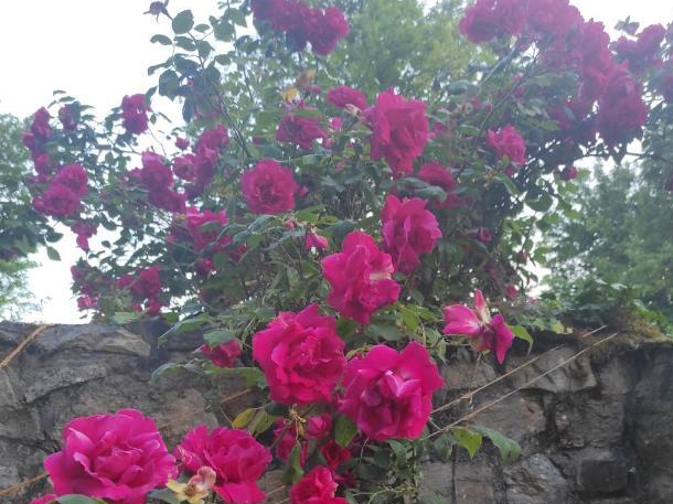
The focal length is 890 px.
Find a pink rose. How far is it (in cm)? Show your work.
Pixel: (111, 459)
Edges: (46, 459), (174, 460)
Span in pixels = √((174 - 46)² + (460 - 459)²) = 128 px
Real span ≈ 10.0 cm
Distance from the camera = focal length × real span / span in pixels = 890 × 10.0 / 128 = 69.5 cm
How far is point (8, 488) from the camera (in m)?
1.056
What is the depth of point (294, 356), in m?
0.839
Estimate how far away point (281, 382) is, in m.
0.834
